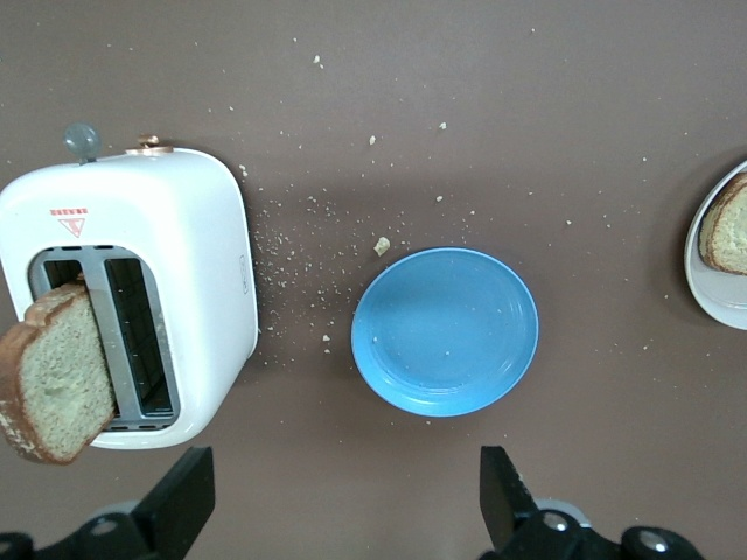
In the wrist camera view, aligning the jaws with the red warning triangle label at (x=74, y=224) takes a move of 19 cm to the left and 9 cm up.
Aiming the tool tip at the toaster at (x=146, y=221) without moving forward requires 14 cm to the left and 9 cm up.
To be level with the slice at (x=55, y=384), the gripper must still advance 13 cm.
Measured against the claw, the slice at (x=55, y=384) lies left.
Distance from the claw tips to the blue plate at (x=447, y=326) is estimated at 34 cm.
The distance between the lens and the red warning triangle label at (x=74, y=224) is 29 cm.
